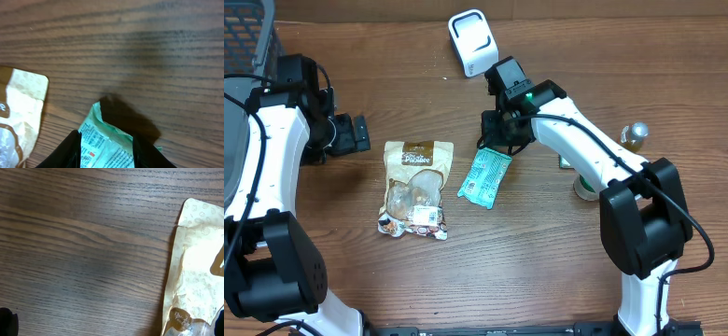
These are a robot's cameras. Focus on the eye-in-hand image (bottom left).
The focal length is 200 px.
(1) What's the z-distance of the point at <90, 190> from the camera?
Solution: 18.1 cm
(2) how far away is the point at <11, 238> from the camera in this shot
Solution: 19.0 cm
(3) What's the range from the camera to the point at <83, 237>?
Solution: 19.3 cm
